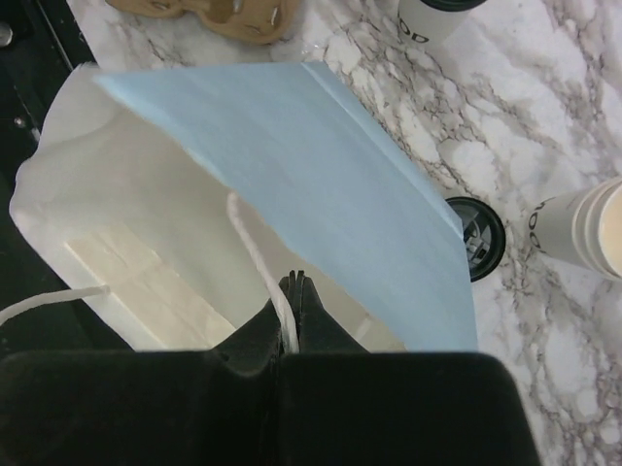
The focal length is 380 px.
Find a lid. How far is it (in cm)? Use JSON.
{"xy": [482, 225], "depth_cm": 40.9}
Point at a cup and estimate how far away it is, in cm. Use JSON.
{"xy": [426, 21], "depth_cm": 35.5}
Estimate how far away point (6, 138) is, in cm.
44.5
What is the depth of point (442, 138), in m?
0.43
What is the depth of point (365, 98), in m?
0.43
